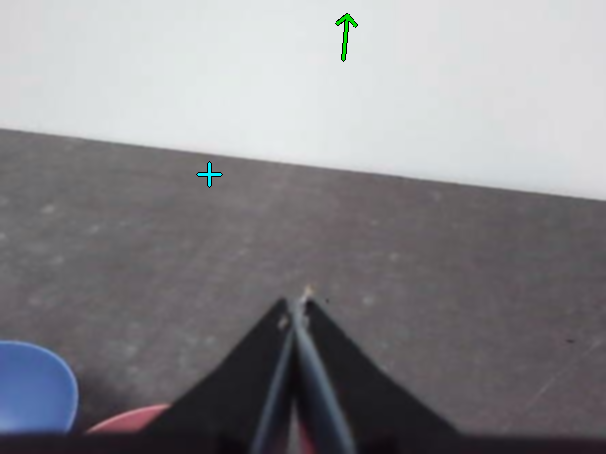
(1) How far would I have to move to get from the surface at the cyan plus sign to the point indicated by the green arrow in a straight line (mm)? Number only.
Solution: 278
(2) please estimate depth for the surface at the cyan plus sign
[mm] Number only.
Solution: 842
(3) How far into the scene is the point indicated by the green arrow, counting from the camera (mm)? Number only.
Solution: 755
